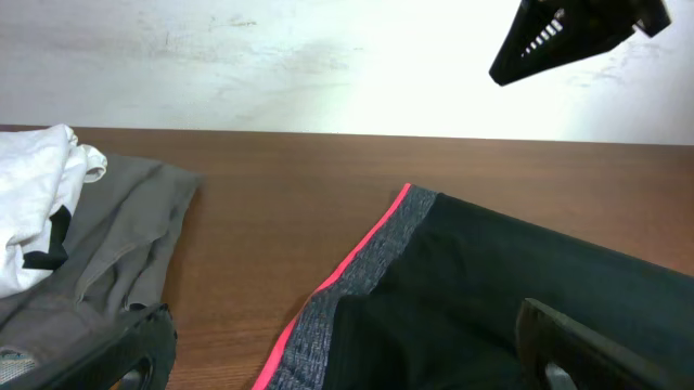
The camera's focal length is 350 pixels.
Horizontal direction for moving the black fabric at (423, 334) to the white garment at (47, 166)? (left/right) -> Left.
For a robot that picked up the grey garment at (124, 232), which way would it carry it to reach the black fabric at (423, 334), left or right in the frame? -> Right.
To drag the grey garment at (124, 232) across to the black fabric at (423, 334), does it go up or down in the image? -> Down.
Hey, if I nudge the gripper 250 mm forward, are the fingertips going to end up short of the black fabric at (423, 334)? Reply YES or NO. -> NO.
